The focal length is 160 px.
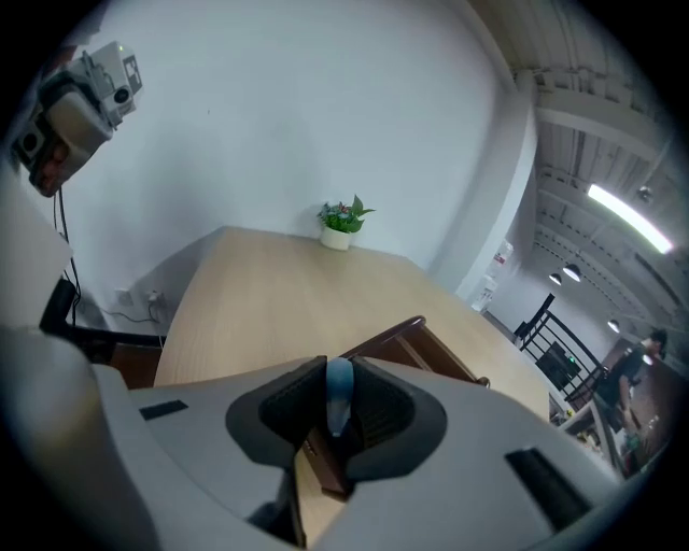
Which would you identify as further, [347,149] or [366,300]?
[347,149]

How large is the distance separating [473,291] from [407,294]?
151.6 cm

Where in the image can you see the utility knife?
[338,393]

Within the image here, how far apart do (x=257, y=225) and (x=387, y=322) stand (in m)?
0.597

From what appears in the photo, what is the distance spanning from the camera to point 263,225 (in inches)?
24.06

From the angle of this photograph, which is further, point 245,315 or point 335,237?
point 335,237

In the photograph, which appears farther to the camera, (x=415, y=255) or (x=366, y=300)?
(x=415, y=255)

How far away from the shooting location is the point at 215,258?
35.4 cm

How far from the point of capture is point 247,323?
0.241 m

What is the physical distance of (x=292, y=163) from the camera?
1.729 ft

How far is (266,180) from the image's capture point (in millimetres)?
524

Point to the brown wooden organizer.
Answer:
[415, 336]

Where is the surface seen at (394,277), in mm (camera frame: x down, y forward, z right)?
(5, 657, 210)

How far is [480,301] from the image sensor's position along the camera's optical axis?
1.624m

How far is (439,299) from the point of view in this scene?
0.618m

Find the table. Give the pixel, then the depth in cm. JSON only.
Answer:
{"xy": [269, 301], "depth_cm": 30.4}

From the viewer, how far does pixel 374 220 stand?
82.2cm

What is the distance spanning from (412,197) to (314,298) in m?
0.832

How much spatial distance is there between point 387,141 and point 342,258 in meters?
0.586

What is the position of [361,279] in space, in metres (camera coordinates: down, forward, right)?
(0.011, 0.527, 0.057)
